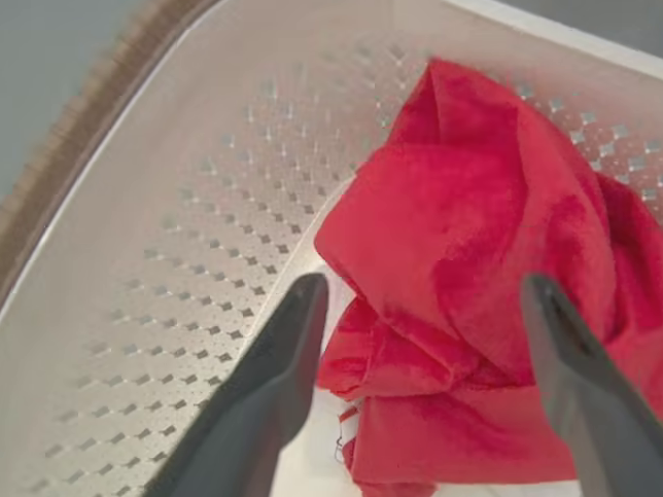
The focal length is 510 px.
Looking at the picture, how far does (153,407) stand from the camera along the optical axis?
0.26 metres

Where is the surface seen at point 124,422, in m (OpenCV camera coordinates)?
(-0.090, 0.077, 0.243)

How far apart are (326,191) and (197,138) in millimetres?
89

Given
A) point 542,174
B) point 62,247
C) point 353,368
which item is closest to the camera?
point 542,174

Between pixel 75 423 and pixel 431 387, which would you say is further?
pixel 75 423

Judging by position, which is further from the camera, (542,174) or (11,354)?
(11,354)

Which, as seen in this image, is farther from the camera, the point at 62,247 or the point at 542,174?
the point at 62,247

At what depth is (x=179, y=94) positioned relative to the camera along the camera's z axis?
18.9 centimetres

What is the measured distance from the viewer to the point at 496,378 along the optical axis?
175mm

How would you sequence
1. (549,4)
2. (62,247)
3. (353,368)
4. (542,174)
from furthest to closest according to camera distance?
(549,4)
(353,368)
(62,247)
(542,174)

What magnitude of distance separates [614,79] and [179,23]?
5.52 inches

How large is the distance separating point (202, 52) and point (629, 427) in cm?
17.4

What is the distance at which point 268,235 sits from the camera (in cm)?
27.2

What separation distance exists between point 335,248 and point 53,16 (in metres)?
0.31

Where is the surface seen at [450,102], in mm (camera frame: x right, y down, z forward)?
(45, -56, 188)

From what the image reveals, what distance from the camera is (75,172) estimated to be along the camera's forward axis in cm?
17.6

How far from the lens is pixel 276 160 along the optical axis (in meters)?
0.24

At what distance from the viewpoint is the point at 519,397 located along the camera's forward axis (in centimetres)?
16.7

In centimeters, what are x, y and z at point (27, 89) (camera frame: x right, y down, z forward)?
(-20.1, -10.7, 38.1)

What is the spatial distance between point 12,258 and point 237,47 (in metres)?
0.10

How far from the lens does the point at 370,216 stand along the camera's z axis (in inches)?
7.71

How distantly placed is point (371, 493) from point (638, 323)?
0.462 ft

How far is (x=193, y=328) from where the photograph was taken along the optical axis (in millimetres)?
260
